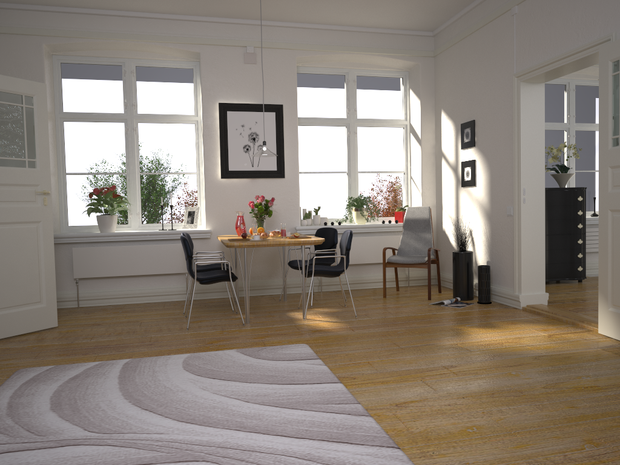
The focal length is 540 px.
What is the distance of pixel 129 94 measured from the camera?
625 cm

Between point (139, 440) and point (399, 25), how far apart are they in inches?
220

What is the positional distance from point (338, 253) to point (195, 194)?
6.16ft

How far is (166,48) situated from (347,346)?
13.4ft

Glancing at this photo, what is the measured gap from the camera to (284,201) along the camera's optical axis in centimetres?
641

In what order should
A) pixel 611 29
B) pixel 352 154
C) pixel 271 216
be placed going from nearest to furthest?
pixel 611 29 < pixel 271 216 < pixel 352 154

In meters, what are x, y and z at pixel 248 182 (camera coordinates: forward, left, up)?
(6.29, 0.97, 0.59)

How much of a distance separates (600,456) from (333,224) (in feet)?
15.2

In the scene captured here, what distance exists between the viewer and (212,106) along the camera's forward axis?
20.2 feet

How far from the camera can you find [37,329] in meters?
4.66

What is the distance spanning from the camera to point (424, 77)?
6808 millimetres

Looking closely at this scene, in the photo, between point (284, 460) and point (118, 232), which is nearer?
point (284, 460)

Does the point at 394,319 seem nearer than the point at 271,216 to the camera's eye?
Yes

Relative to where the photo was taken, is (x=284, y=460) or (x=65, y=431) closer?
(x=284, y=460)

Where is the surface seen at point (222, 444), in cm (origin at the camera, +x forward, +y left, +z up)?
(233, 47, -92)

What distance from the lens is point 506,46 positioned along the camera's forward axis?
209 inches

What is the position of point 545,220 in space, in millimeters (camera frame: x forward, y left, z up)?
(6603, -2639, 160)

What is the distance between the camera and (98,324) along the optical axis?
4.92m

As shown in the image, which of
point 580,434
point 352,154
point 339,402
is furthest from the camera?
point 352,154

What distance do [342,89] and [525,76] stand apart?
102 inches

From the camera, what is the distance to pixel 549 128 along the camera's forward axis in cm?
775

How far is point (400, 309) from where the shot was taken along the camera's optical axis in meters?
5.35

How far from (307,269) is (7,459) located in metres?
3.30
